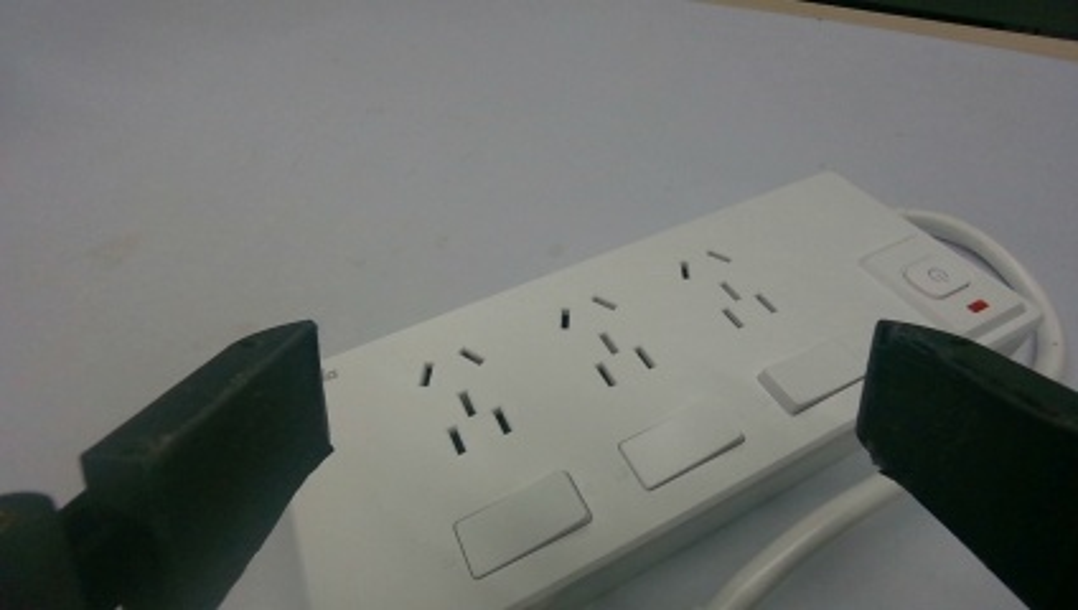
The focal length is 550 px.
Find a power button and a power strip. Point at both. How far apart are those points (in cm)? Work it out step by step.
Power button: pixel (934, 273), depth ≈ 17.2 cm
Power strip: pixel (570, 423), depth ≈ 14.7 cm
Gap across the image ≈ 12.3 cm
Depth gap = 17.2 - 14.7 = 2.5 cm
Straight-line distance = √(gap across the image² + depth gap²) = √(12.3² + 2.5²) = 12.6 cm
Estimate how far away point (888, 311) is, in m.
0.17
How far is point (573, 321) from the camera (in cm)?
17.0
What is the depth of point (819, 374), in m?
0.15
